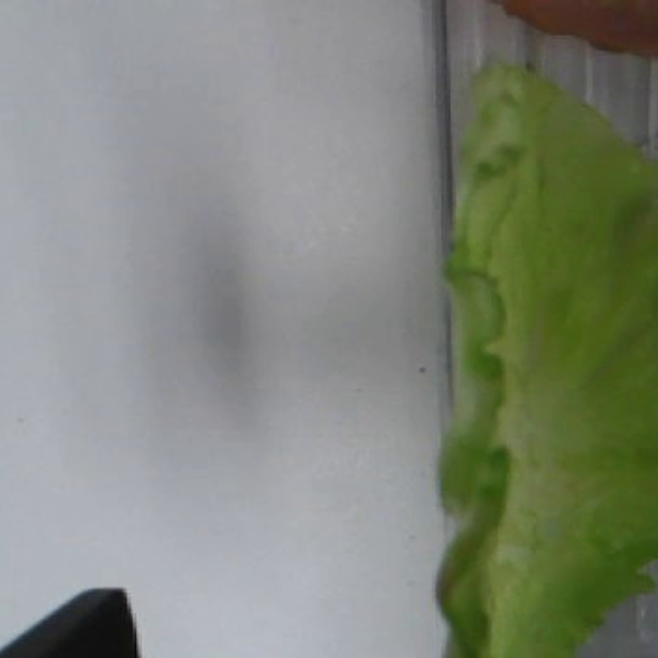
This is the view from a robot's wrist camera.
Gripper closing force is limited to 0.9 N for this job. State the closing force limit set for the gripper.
0.9 N
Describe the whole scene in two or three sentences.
A ruffled green leaf lies along the right side of the view on a ridged, clear or greyish surface, with part of a reddish-brown item above it. The left side is a plain, pale surface with a soft grey shadow. A dark tip pokes in at the bottom left corner.
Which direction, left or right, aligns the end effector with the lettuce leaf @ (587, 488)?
Right, as far as I can tell.
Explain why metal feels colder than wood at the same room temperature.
Metal conducts heat away from your skin faster than wood does.
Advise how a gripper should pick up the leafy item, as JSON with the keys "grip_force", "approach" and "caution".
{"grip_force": "very light", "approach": "pinch a thicker part of the leaf slowly", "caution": "avoid tearing or crushing it"}
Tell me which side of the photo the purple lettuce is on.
The right side, but the lettuce is green.
